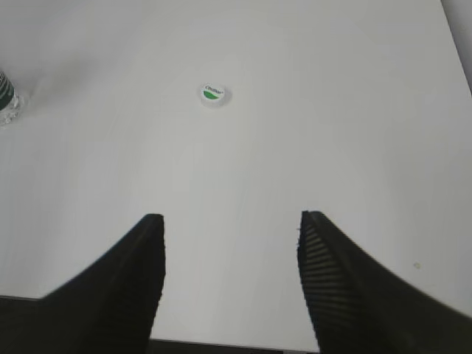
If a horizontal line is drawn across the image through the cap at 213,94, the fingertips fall below it.
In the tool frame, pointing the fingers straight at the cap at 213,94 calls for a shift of 20 millimeters to the left and 35 millimeters down.
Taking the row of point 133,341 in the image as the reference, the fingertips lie above it.
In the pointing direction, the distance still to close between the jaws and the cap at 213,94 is 349 millimeters.
